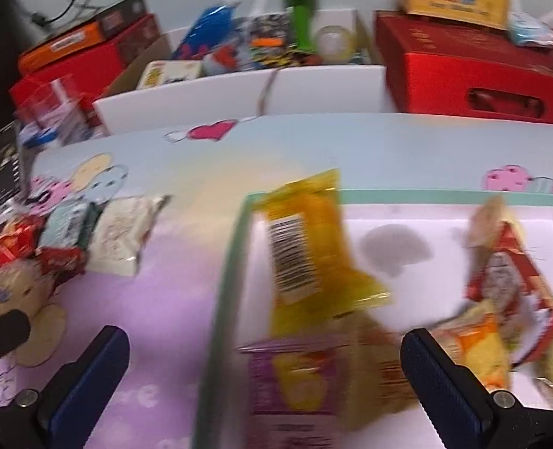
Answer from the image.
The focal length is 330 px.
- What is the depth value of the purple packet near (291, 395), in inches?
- approx. 5.7 in
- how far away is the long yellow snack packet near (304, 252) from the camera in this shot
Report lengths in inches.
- approx. 7.3 in
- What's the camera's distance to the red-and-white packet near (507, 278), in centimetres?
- approx. 16.2 cm
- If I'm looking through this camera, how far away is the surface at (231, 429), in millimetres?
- approx. 168 mm
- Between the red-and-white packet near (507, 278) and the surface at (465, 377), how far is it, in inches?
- approx. 5.0 in
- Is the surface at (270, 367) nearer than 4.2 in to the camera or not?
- no
